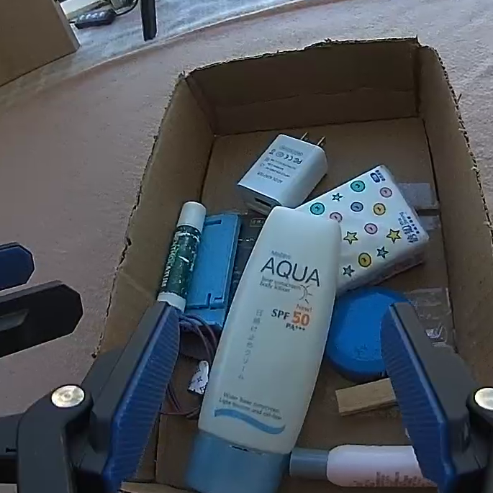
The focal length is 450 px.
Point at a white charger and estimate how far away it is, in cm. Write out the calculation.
Position in the image: (283, 168)
Endpoints: (258, 207), (311, 142)
Span in the image = √((311 − 258)² + (207 − 142)²) = 84 px
Physical span ≈ 5.1 cm
Distance = focal length × physical span ÷ span in the image = 450 × 5.1 ÷ 84 = 27.3 cm
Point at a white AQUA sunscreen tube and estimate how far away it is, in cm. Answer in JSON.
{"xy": [276, 331], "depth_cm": 19.0}
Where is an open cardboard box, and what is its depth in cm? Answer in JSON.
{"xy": [465, 200], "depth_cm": 20.5}
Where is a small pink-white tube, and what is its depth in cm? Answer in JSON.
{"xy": [370, 464], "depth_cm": 16.5}
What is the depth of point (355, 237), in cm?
22.3
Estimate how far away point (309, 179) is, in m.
0.263
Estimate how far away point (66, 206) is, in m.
0.338
